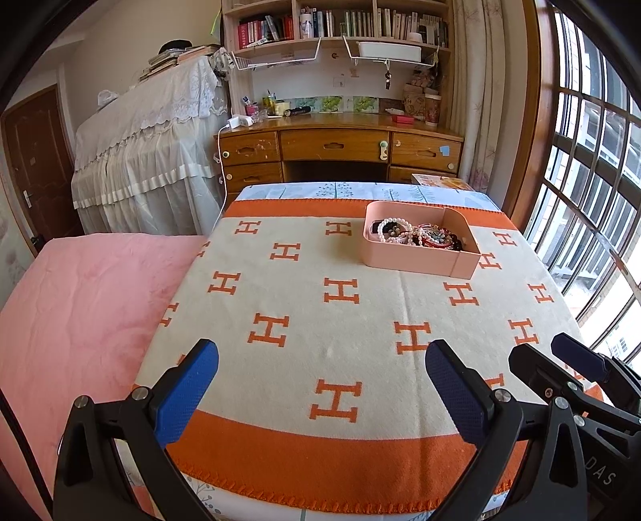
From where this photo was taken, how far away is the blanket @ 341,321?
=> 29.3 centimetres
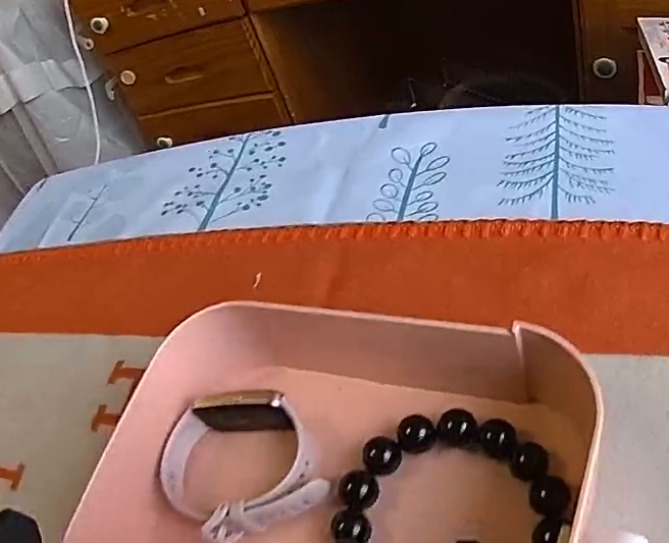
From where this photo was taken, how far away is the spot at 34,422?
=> 32.0 centimetres
